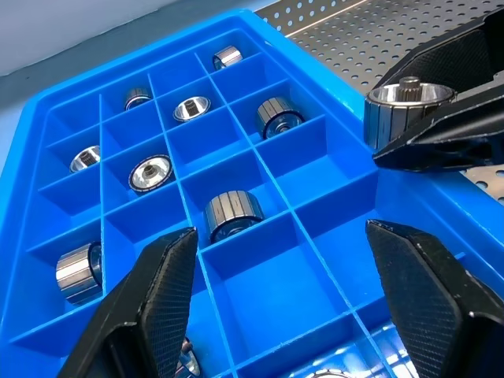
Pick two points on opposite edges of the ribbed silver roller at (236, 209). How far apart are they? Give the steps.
Actual span ≈ 3.4 cm
Edges: (207, 223), (258, 200)
Apparent span = √((258 - 207)² + (223 - 200)²) = 56 px
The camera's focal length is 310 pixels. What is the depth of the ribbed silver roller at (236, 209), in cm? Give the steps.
Depth = focal length × actual span / apparent span = 310 × 3.4 / 56 = 18.8 cm
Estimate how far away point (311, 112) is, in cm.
22.0
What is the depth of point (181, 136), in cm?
23.2
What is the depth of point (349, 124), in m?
0.177
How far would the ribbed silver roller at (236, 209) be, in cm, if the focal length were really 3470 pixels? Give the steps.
Depth = focal length × actual span / apparent span = 3470 × 3.4 / 56 = 210.7 cm
